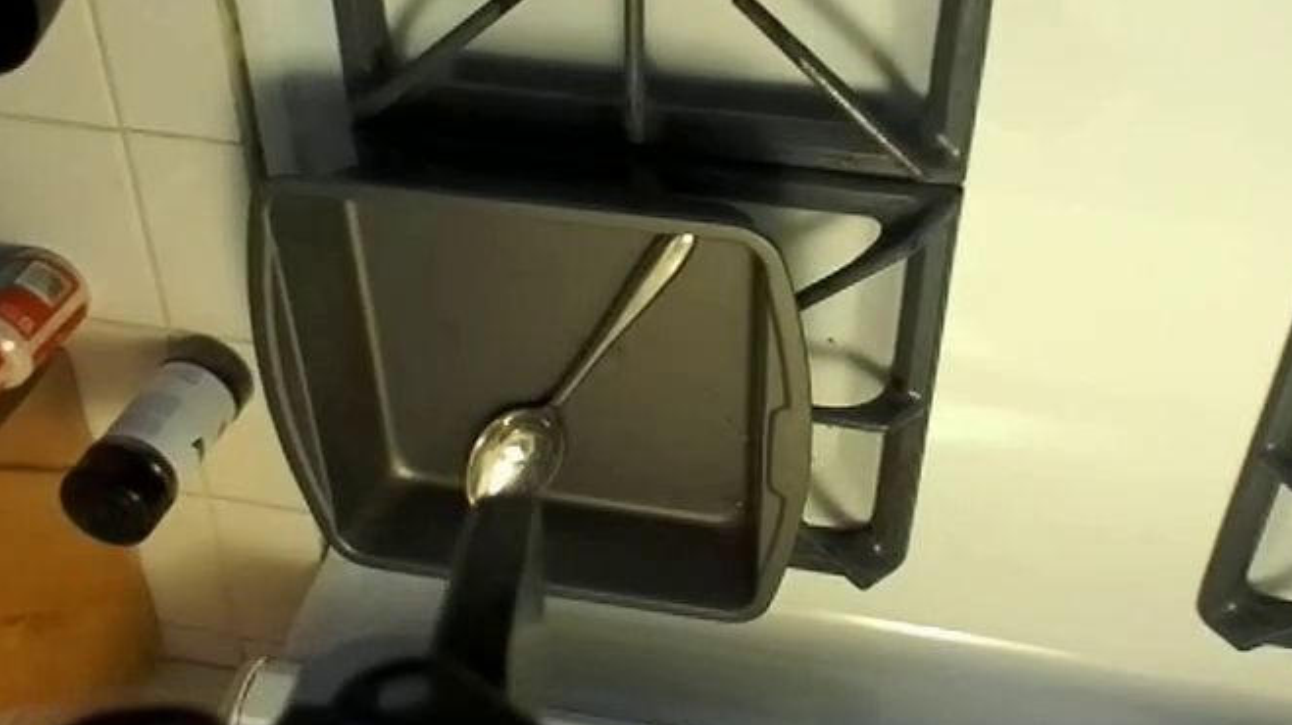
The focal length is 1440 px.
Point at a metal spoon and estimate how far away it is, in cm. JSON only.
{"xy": [512, 461], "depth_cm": 68.7}
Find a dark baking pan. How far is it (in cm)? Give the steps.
Position in the image: (434, 290)
Opposite edges: (263, 371), (808, 421)
Span in pixels = √((808 - 263)² + (421 - 371)²) = 547 px
Real span ≈ 24.0 cm
Distance = focal length × real span / span in pixels = 1440 × 24.0 / 547 = 63.2 cm
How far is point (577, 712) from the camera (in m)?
0.72
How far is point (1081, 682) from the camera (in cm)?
74.3
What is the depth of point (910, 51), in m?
0.56
